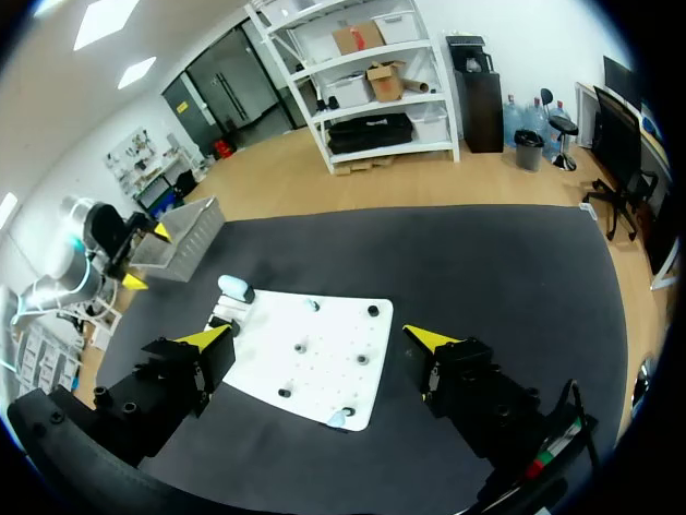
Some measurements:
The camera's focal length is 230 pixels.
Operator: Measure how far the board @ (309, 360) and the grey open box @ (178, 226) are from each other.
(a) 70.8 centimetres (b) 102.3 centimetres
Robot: a
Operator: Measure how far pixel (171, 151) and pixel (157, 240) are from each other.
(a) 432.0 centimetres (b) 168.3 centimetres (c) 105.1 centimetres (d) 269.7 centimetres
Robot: a
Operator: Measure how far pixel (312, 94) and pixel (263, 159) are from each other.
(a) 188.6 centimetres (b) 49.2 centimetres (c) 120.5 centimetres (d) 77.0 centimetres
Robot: c
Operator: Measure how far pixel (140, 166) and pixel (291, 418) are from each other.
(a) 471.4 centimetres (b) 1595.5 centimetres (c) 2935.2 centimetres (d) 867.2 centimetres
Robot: a
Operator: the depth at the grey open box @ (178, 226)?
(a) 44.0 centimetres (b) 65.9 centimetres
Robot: b
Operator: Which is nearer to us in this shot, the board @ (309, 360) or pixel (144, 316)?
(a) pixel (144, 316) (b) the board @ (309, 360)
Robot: b
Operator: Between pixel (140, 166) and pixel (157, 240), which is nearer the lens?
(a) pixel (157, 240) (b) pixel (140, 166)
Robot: a
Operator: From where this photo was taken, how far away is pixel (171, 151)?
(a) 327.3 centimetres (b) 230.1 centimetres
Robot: a
